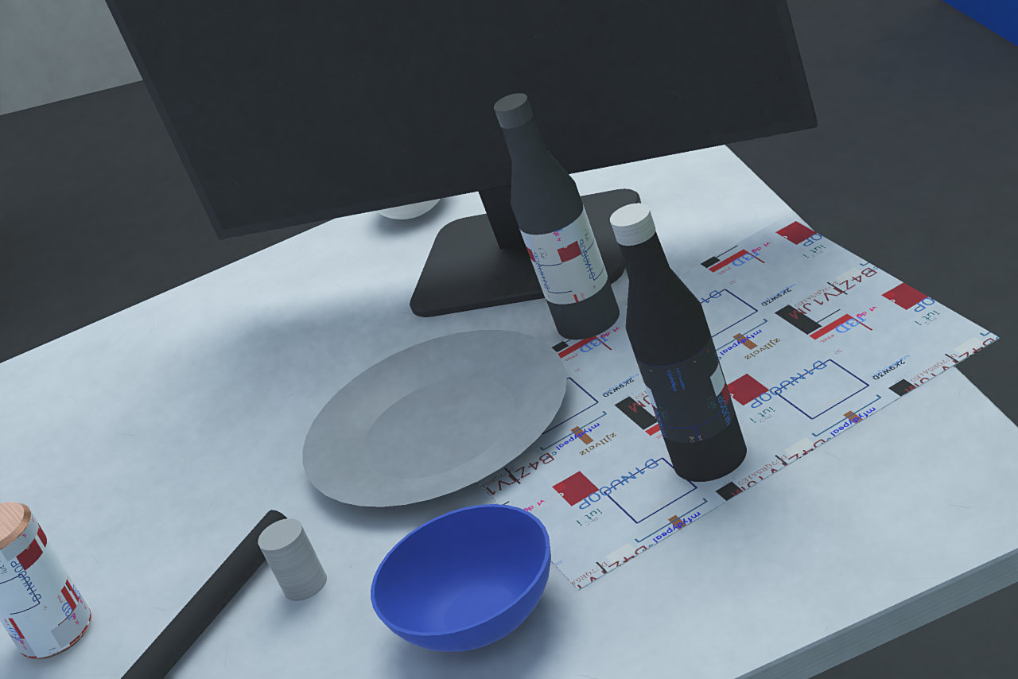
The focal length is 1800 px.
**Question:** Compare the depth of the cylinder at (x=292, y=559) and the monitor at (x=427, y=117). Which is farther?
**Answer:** monitor

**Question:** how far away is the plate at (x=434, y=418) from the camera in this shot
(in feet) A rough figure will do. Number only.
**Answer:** 5

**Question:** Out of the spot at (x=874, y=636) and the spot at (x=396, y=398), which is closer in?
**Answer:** spot at (x=874, y=636)

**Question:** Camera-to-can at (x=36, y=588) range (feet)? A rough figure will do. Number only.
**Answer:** 5

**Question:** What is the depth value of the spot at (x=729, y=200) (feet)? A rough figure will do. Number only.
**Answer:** 6

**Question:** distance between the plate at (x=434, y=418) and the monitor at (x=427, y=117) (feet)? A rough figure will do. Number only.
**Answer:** 1

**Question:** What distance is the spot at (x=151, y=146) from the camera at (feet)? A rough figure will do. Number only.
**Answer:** 14

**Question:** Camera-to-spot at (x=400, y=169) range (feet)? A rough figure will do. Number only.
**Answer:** 6

